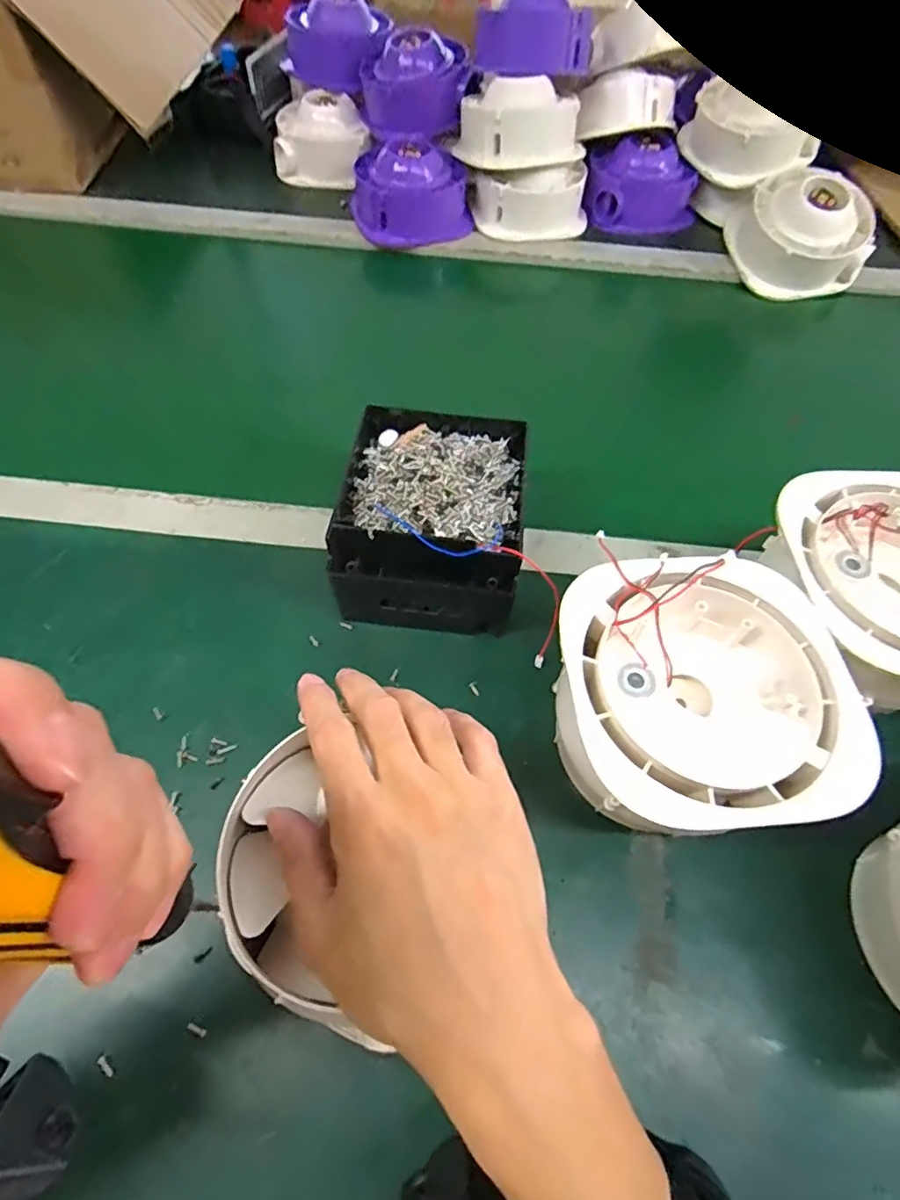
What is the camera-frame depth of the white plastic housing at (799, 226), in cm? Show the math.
Edge pixels: (723, 234), (875, 234)
Physical size across the view ≈ 17.4 cm
Apparent size = 875 − 723 = 152 px
Focal length ≈ 570 px
Depth = focal length × physical size / apparent size = 570 × 17.4 / 152 = 65.2 cm
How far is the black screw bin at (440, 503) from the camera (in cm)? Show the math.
Edge pixels: (426, 412), (426, 630)
Physical size across the view ≈ 15.4 cm
Apparent size = 630 − 412 = 218 px
Depth = focal length × physical size / apparent size = 570 × 15.4 / 218 = 40.3 cm
